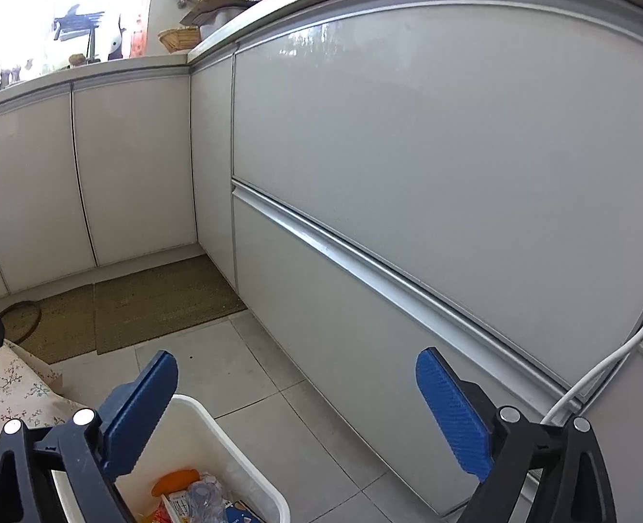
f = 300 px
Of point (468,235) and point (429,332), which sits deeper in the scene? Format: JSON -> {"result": "point (429,332)"}
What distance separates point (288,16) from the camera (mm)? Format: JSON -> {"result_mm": 347}
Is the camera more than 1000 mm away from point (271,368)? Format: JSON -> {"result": false}
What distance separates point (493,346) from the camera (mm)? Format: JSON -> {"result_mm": 233}
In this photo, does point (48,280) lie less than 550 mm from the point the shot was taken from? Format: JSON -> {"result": false}
